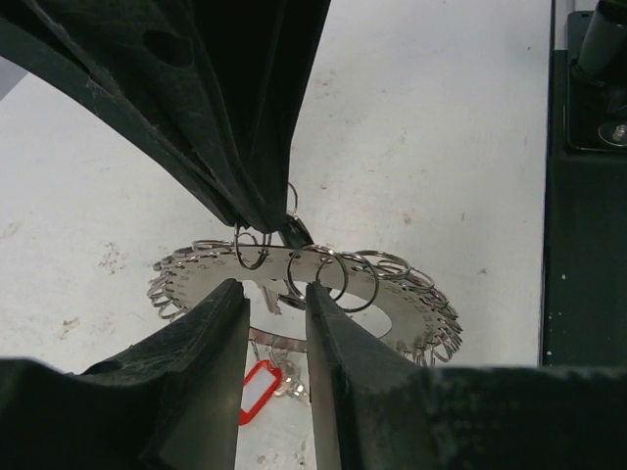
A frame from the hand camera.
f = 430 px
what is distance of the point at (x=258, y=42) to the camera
10.2 centimetres.
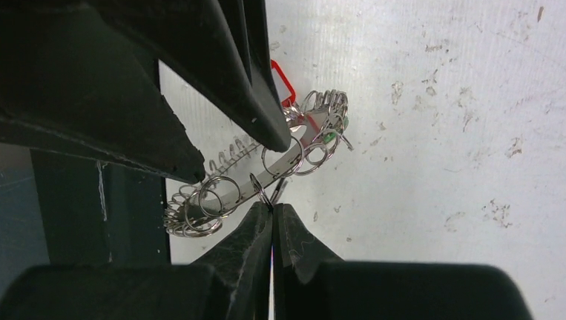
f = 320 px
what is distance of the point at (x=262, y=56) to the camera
11.6 centimetres.
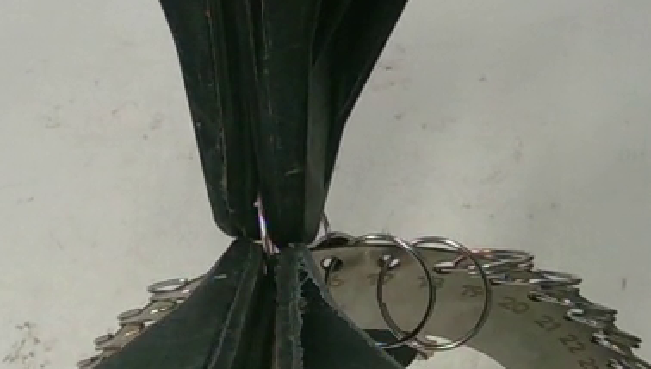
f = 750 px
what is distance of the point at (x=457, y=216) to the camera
40.4 centimetres.
